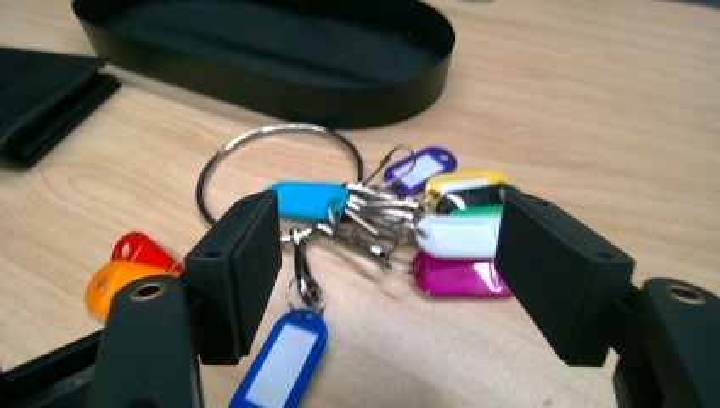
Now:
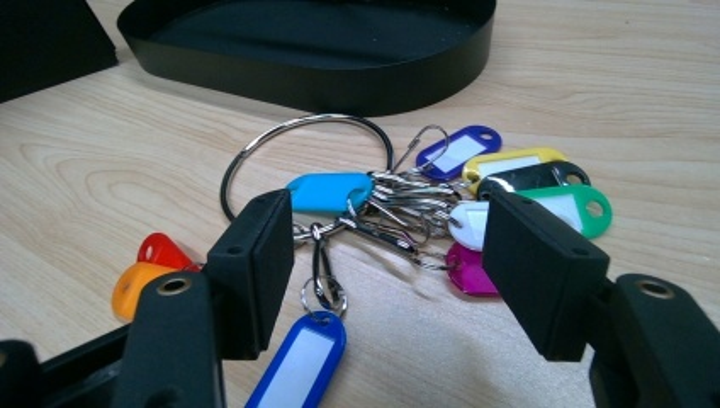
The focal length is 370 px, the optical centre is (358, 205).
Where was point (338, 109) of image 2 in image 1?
[310, 120]
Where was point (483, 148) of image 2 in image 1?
[440, 168]
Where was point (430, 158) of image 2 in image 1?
[397, 174]
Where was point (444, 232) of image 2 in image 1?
[408, 241]
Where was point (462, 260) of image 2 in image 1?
[426, 266]
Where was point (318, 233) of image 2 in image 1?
[298, 238]
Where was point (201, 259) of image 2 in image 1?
[180, 260]
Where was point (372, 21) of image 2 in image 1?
[340, 37]
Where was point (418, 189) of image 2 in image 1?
[387, 202]
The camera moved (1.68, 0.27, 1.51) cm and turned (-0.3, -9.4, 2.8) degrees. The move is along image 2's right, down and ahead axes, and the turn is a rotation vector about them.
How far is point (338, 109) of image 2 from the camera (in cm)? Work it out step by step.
Same point in image 1: (310, 120)
Lens distortion: small
Corrected for the turn = (310, 120) rotated by (0.3, 9.4, -2.8) degrees = (367, 120)
Shift in x = 367 - 338 = 29 px
Pixels from centre = 367 - 358 = 9 px
Depth = (focal length * move right - pixels from centre * move ahead) / shift = (370 * 1.68 - 9 * 1.51) / 29 = (621.6 - 13.59) / 29 = 608.01 / 29 = 21.0 cm
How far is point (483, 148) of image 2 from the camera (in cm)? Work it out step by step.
Same point in image 1: (440, 168)
Lens distortion: small
Corrected for the turn = (440, 168) rotated by (0.3, 9.4, -2.8) degrees = (505, 158)
Shift in x = 505 - 483 = 22 px
Pixels from centre = 505 - 358 = 147 px
Depth = (focal length * move right - pixels from centre * move ahead) / shift = (370 * 1.68 - 147 * 1.51) / 22 = (621.6 - 221.97) / 22 = 399.63 / 22 = 18.2 cm
